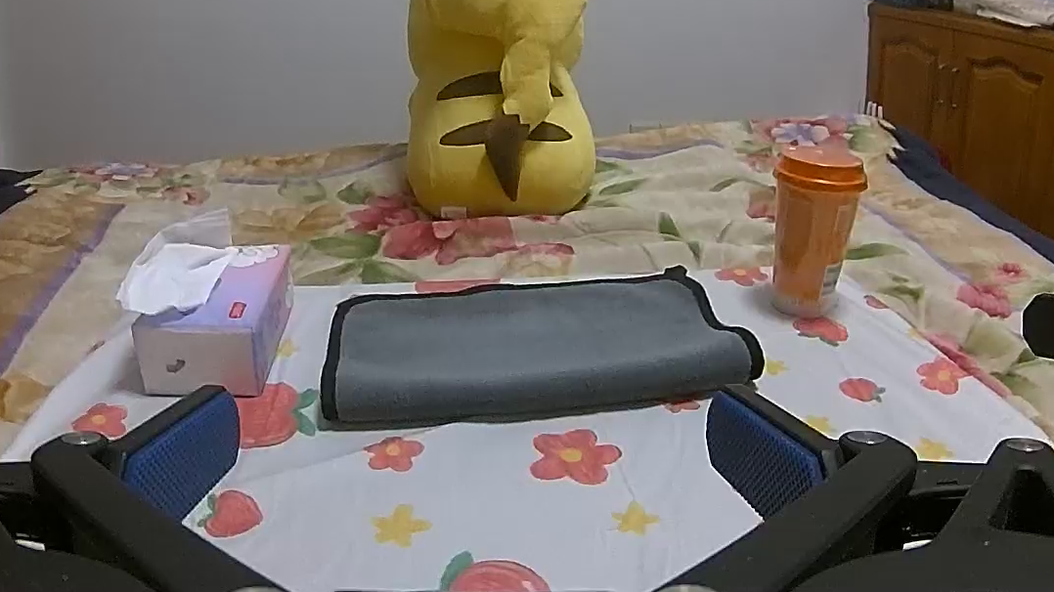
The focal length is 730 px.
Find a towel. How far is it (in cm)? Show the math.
Pixel: (531, 352)
Edge pixels: (322, 369), (751, 331)
Size in the image = sqrt((751 - 322)^2 + (369 - 331)^2) = 431 px
Real size ≈ 29.8 cm
Depth = focal length * real size / size in the image = 730 * 29.8 / 431 = 50.5 cm
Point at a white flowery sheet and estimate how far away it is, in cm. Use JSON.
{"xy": [472, 486], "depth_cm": 38.9}
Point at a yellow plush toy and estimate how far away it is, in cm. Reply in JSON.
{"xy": [497, 91], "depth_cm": 83.6}
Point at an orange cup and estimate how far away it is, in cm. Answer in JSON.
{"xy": [816, 230], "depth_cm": 54.5}
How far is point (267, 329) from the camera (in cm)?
49.7
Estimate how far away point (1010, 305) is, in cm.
59.9
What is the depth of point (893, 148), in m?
1.06
